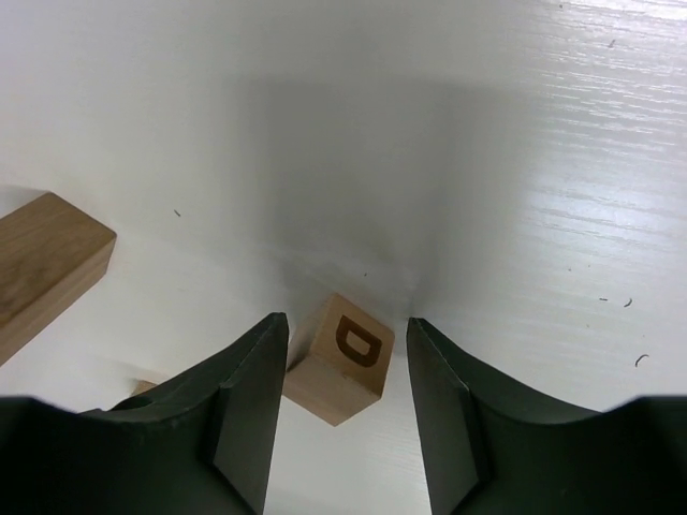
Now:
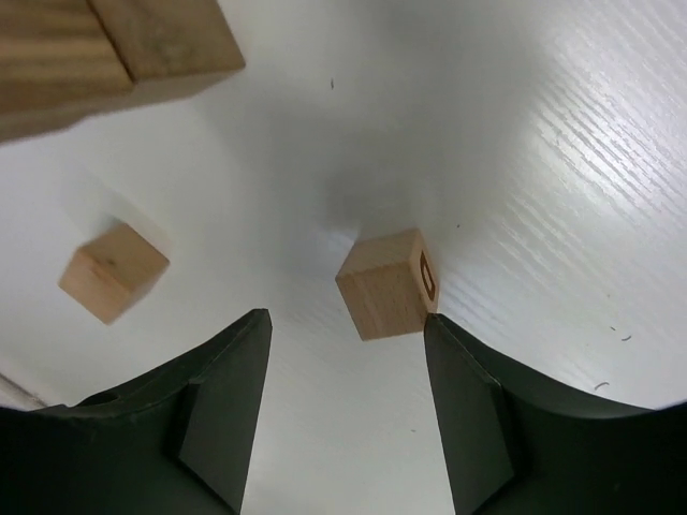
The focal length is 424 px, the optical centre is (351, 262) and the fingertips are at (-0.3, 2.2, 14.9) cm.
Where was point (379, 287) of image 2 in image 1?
[306, 379]
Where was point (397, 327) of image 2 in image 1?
[350, 407]
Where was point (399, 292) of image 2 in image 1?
[326, 377]
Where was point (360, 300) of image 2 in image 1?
[305, 398]
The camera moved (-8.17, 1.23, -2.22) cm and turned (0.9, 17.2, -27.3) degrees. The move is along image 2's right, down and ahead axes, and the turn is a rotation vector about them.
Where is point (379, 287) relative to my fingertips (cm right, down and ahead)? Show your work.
Same point in image 1: (306, 379)
Lens distortion: small
Corrected for the turn = (306, 379) rotated by (-0.9, -17.2, 27.3) degrees = (115, 329)
Parallax in x = 115 - 379 = -264 px
Pixels from centre = 115 - 351 = -236 px
Depth = (focal length × move right - pixels from centre × move ahead) / parallax = (424 × (-8.17) - (-236) × (-2.22)) / (-264) = (-3464.08 - 523.92) / (-264) = -3988 / (-264) = 15.1 cm
Right of the camera = (x - centre x) × depth / focal length = (379 - 351) × 15.1 / 424 = 1.0 cm
Down from the camera = (y - centre y) × depth / focal length = (287 - 262) × 15.1 / 424 = 0.9 cm
Offset = (right, down, depth) - fingertips = (1.0, 0.9, 15.1) - (-0.3, 2.2, 14.9) = (1.3, -1.3, 0.2) cm
If I closed now, would that point be between the fingertips? maybe
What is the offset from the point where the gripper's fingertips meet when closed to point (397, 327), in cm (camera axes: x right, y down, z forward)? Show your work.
Same point in image 1: (350, 407)
Lens distortion: small
Corrected for the turn = (350, 407) rotated by (-0.9, -17.2, 27.3) degrees = (148, 376)
Parallax in x = 148 - 397 = -249 px
Pixels from centre = 148 - 351 = -203 px
Depth = (focal length × move right - pixels from centre × move ahead) / parallax = (424 × (-8.17) - (-203) × (-2.22)) / (-249) = (-3464.08 - 450.66) / (-249) = -3914.74 / (-249) = 15.7 cm
Right of the camera = (x - centre x) × depth / focal length = (397 - 351) × 15.7 / 424 = 1.7 cm
Down from the camera = (y - centre y) × depth / focal length = (327 - 262) × 15.7 / 424 = 2.4 cm
Offset = (right, down, depth) - fingertips = (1.7, 2.4, 15.7) - (-0.3, 2.2, 14.9) = (2.0, 0.2, 0.8) cm
If I closed now, would that point be between the fingertips? maybe
